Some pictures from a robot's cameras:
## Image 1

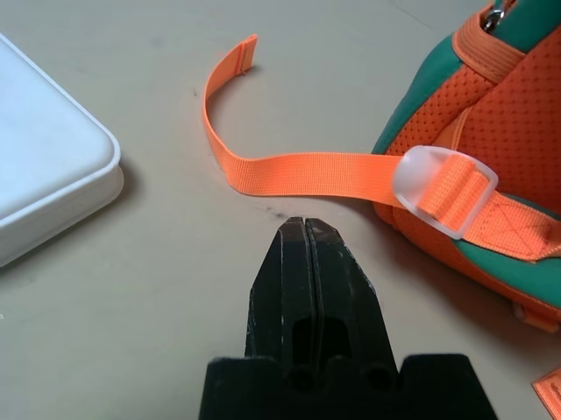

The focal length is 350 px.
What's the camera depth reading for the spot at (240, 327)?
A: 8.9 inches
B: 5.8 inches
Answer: B: 5.8 inches
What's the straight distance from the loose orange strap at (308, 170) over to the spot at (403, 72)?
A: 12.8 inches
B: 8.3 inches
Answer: B: 8.3 inches
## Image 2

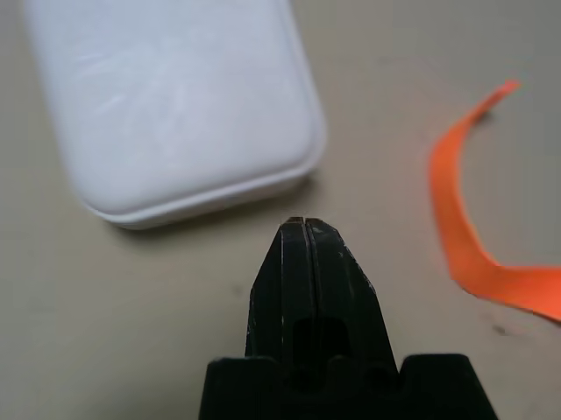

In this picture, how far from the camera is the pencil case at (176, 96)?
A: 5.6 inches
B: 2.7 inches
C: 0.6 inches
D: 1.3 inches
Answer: A: 5.6 inches
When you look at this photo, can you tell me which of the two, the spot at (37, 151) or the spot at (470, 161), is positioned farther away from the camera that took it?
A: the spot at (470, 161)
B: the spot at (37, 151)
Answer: A: the spot at (470, 161)
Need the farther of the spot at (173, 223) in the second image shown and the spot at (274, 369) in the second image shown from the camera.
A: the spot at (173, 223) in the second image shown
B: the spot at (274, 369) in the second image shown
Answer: A: the spot at (173, 223) in the second image shown
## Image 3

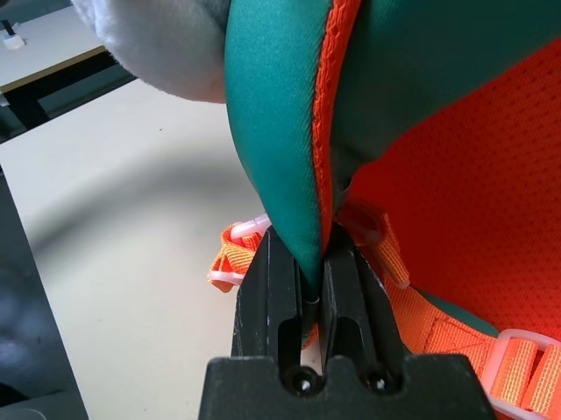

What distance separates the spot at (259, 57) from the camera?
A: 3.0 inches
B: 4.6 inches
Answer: A: 3.0 inches
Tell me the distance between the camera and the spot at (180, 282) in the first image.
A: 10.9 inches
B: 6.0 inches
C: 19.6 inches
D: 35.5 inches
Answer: B: 6.0 inches
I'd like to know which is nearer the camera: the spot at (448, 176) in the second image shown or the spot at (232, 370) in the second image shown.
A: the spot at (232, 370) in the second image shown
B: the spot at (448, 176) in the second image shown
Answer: A: the spot at (232, 370) in the second image shown
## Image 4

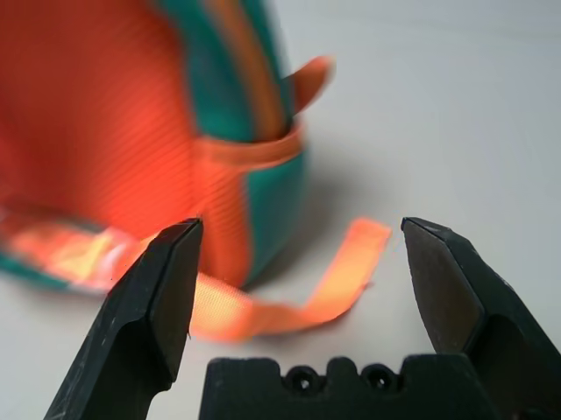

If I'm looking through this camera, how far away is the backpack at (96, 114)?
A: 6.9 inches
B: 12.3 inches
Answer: A: 6.9 inches
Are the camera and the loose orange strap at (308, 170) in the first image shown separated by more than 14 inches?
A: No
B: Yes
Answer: A: No
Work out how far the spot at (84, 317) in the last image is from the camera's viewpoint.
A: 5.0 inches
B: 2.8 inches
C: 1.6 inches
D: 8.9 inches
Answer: D: 8.9 inches
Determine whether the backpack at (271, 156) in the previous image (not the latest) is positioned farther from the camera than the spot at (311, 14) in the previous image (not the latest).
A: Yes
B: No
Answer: A: Yes
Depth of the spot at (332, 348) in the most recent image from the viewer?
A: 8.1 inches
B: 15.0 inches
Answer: A: 8.1 inches
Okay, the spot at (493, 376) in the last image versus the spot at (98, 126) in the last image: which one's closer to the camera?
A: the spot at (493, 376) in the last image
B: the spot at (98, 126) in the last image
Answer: A: the spot at (493, 376) in the last image
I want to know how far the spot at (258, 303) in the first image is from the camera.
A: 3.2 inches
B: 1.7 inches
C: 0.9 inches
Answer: A: 3.2 inches
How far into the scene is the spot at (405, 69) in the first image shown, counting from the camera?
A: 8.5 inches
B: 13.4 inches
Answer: B: 13.4 inches
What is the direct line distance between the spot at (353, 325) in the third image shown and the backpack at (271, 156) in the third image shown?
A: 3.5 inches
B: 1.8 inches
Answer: B: 1.8 inches
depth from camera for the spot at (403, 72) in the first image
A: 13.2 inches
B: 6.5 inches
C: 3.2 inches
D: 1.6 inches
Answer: A: 13.2 inches
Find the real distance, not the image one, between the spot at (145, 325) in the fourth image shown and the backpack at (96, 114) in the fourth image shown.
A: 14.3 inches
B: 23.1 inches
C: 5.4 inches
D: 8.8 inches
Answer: C: 5.4 inches
